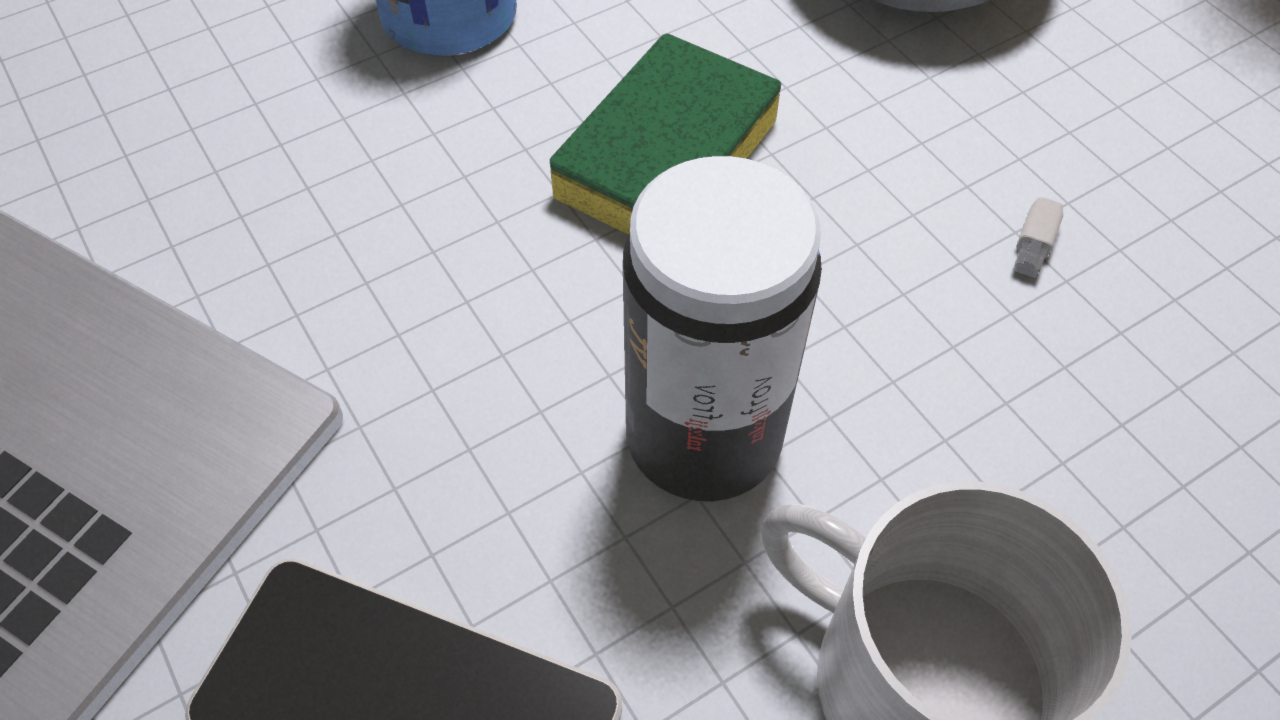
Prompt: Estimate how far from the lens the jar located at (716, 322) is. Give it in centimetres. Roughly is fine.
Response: 36

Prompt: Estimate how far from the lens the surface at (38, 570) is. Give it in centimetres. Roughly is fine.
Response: 44

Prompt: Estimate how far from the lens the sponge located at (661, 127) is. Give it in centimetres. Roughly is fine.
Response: 55

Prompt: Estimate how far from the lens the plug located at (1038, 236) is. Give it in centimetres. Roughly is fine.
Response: 53

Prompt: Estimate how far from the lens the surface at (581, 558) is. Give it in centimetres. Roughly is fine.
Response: 45

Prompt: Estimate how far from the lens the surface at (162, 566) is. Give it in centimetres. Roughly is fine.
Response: 44

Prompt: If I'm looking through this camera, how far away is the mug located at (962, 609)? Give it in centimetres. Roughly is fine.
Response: 44

